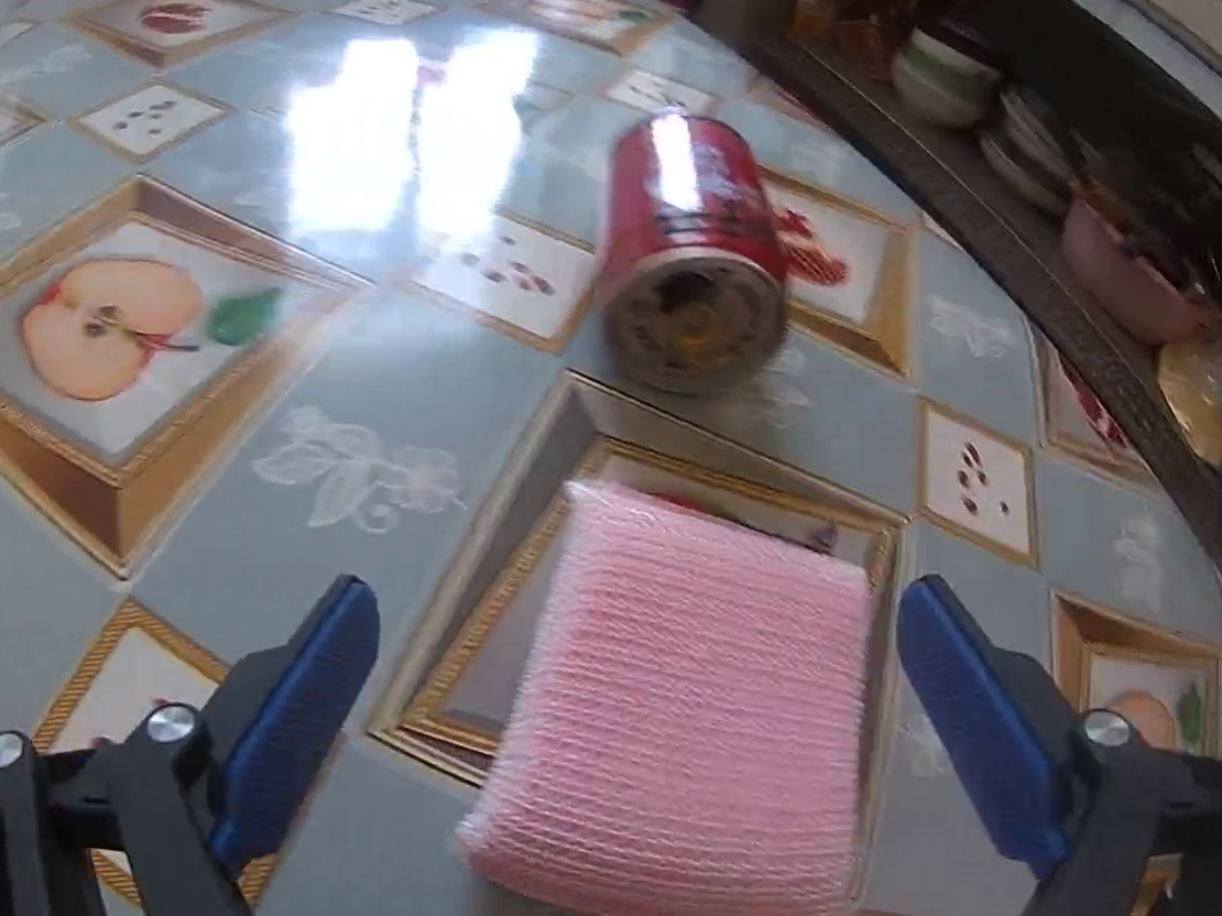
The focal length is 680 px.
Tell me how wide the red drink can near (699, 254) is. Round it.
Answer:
approx. 6 centimeters
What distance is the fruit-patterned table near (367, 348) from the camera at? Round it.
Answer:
approx. 21 centimeters
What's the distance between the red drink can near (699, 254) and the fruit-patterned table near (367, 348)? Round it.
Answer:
approx. 11 centimeters
